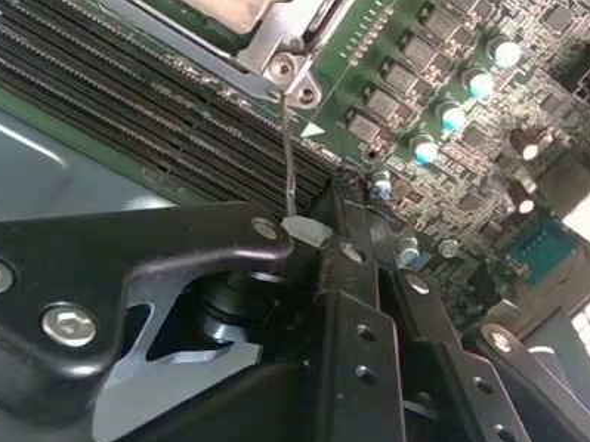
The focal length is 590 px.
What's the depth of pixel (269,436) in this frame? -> Pixel (269,436) sits about 0.073 m away.
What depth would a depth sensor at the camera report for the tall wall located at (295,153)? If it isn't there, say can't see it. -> can't see it
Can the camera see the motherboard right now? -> Yes.
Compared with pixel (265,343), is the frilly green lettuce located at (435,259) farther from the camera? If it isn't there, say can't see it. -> can't see it
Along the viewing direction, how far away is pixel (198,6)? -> Close to 0.181 m.
